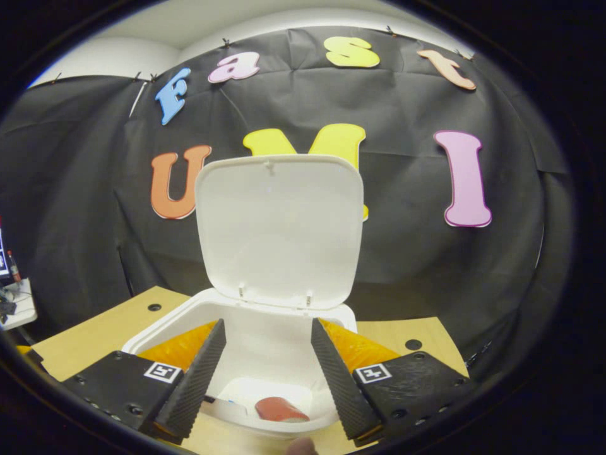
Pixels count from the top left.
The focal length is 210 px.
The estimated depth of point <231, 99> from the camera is 54.3 centimeters.
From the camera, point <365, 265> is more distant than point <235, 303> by 26.6 centimeters.
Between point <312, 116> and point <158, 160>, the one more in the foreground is point <312, 116>.
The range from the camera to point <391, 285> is 50.9 centimeters.
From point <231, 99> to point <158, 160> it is 41.2 centimeters.
